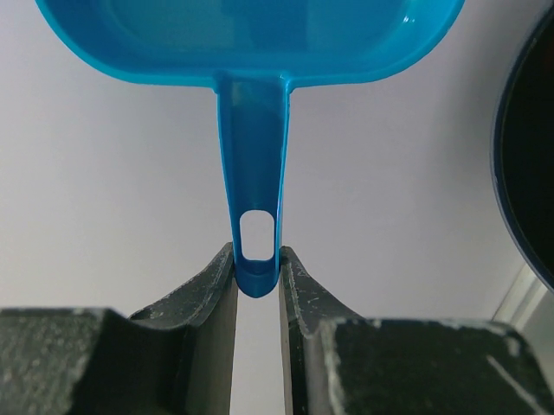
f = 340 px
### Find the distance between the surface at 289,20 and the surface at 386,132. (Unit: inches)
6.8

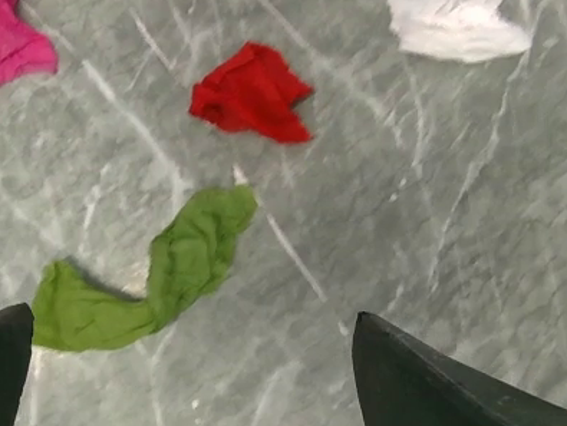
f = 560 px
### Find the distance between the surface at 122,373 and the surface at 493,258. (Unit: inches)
9.2

